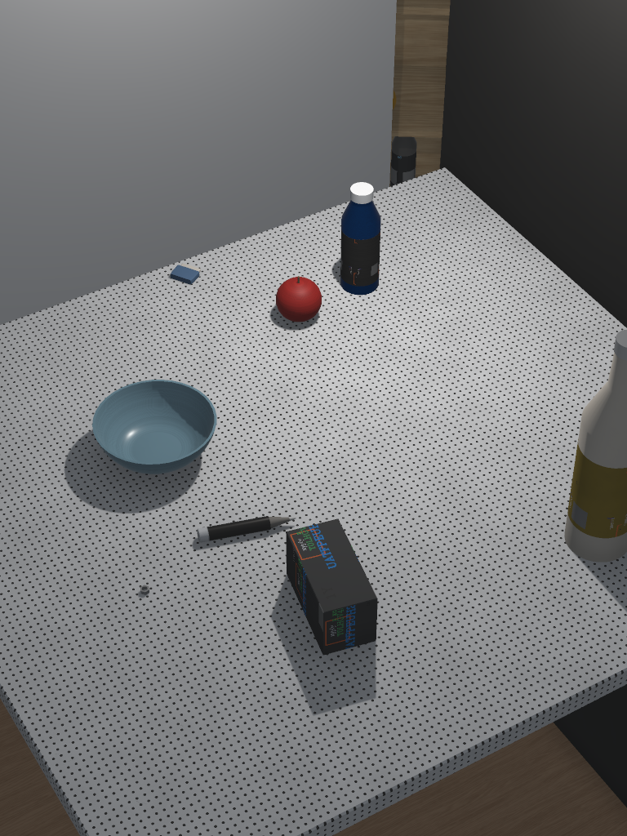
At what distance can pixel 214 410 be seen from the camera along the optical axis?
2.08 m

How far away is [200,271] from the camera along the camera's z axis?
2.35 metres

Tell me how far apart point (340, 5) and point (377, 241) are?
41.6 cm

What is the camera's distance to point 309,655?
1.87 meters

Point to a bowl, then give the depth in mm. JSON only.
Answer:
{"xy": [154, 425], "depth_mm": 2124}

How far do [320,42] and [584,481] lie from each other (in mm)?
905

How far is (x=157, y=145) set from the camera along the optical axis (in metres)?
2.46

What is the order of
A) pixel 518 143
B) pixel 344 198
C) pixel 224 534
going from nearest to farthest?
pixel 224 534 → pixel 518 143 → pixel 344 198

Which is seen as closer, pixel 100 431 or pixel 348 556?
pixel 348 556

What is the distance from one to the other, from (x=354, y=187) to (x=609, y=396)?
1.820 feet

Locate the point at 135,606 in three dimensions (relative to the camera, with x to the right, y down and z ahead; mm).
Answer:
(-197, 209, 1918)

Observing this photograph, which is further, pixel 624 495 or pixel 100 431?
pixel 100 431

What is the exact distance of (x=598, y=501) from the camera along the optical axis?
6.246 feet

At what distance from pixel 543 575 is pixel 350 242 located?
555mm

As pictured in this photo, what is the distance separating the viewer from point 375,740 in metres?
1.78

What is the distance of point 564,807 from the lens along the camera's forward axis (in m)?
2.75

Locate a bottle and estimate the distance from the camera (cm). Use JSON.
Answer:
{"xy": [360, 242], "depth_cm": 225.9}

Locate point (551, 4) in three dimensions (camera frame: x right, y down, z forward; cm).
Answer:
(29.7, -51.6, 216.1)

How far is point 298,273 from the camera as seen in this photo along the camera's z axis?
2.35 m
